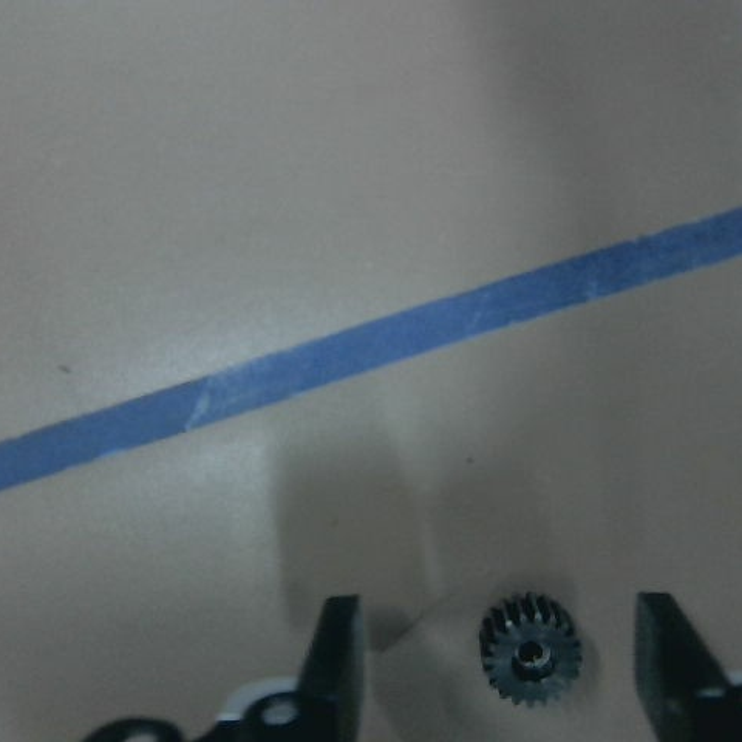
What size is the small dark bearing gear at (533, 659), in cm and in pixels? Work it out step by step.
Actual size ≈ 2.3 cm
Edge pixels: (508, 600), (550, 698)
Size in pixels = sqrt((550 - 508)^2 + (698 - 600)^2) = 107 px
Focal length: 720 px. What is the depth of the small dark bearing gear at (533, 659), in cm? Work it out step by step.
Depth = focal length * actual size / size in pixels = 720 * 2.3 / 107 = 15.5 cm
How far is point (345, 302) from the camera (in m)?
0.153
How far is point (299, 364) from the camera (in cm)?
15.5
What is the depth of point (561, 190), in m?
0.152
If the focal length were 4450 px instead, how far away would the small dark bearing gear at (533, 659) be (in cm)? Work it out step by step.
Depth = focal length * actual size / size in pixels = 4450 * 2.3 / 107 = 95.7 cm
